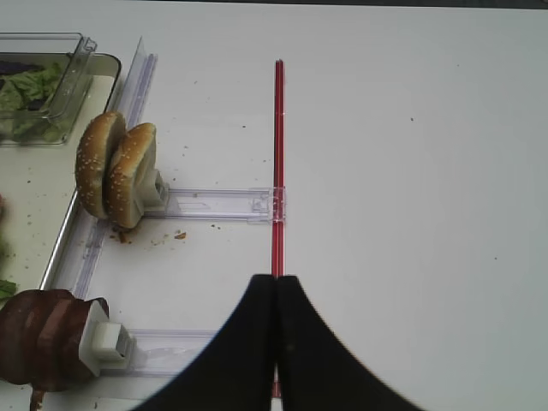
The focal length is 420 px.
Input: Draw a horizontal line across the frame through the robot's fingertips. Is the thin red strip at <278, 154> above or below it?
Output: In the frame, the thin red strip at <278, 154> is above the robot's fingertips.
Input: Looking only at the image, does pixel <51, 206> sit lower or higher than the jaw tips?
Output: Pixel <51, 206> is higher in the image.
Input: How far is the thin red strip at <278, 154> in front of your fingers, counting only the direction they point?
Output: 313 mm along the approach axis.
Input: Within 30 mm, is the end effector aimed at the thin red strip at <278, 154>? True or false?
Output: false
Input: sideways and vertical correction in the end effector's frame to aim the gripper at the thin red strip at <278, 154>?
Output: It's 5 mm right and 55 mm down.
